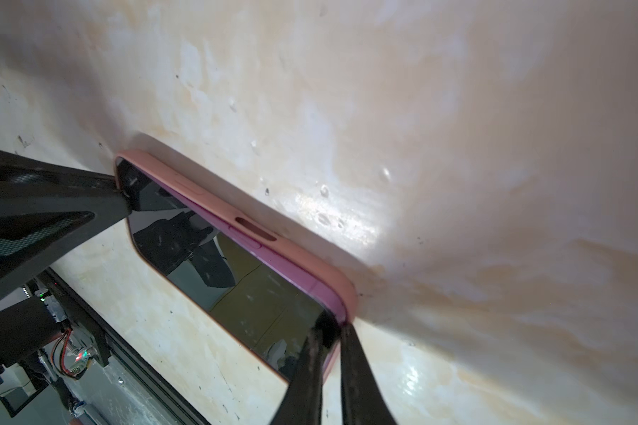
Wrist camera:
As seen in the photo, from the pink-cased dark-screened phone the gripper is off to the right.
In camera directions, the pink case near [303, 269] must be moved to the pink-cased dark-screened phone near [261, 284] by 2.1 cm left, 1.0 cm down and 1.4 cm forward.
